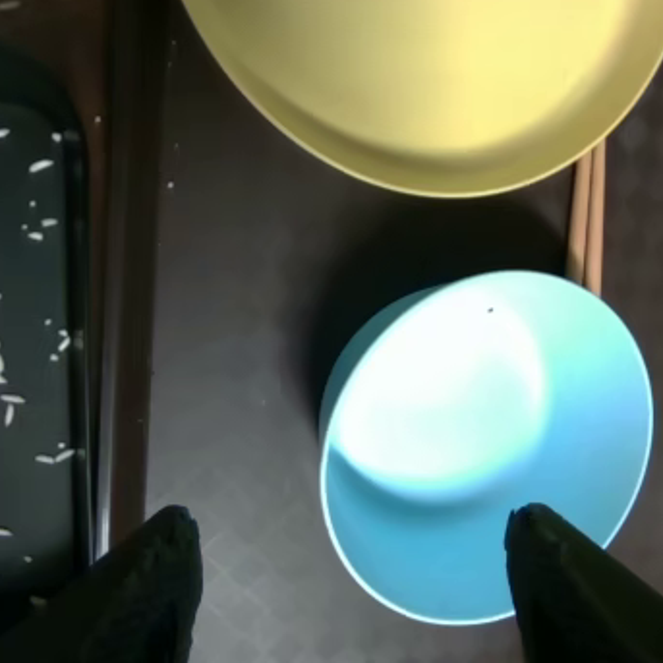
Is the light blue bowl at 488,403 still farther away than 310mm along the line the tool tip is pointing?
No
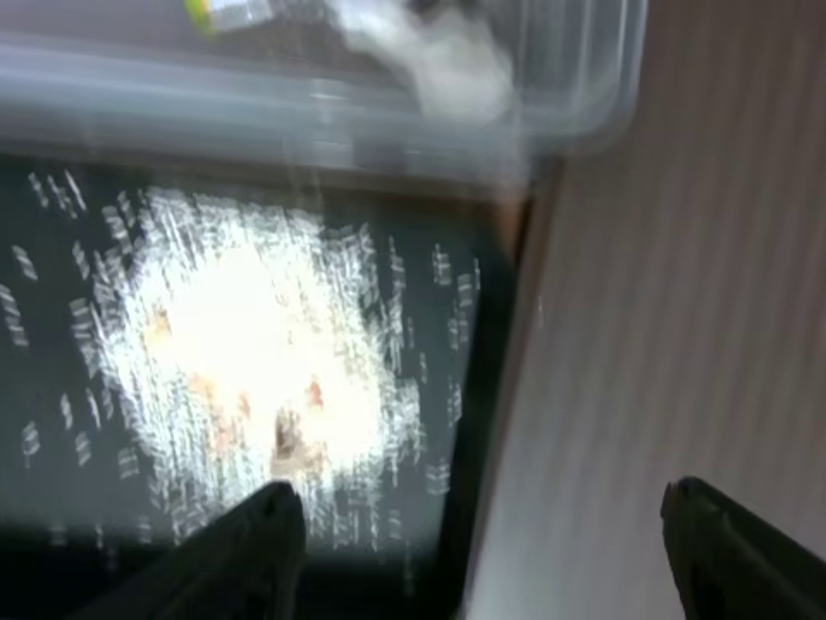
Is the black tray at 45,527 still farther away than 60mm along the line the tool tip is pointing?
Yes
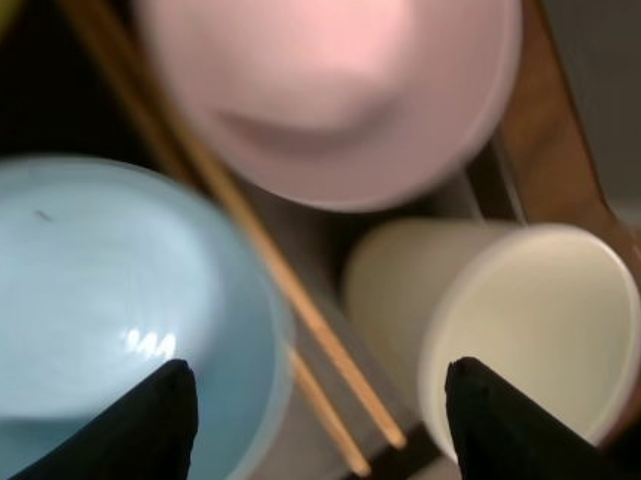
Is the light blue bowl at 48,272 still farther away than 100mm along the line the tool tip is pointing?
No
